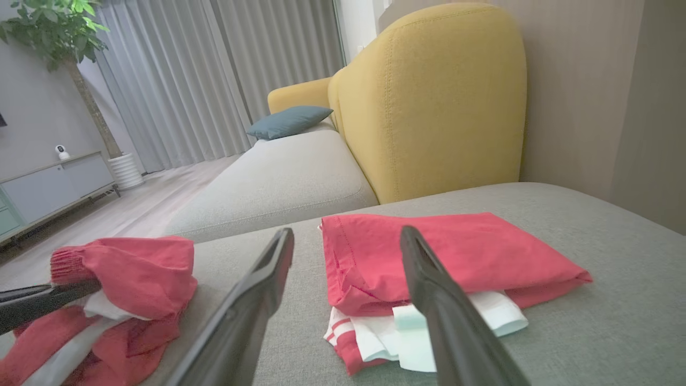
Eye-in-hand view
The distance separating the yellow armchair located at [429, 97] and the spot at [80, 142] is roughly 3.73 meters.
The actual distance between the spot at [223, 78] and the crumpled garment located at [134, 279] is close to 3.85 meters.
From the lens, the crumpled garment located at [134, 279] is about 0.21 meters away.
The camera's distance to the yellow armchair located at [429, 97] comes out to 0.49 meters.
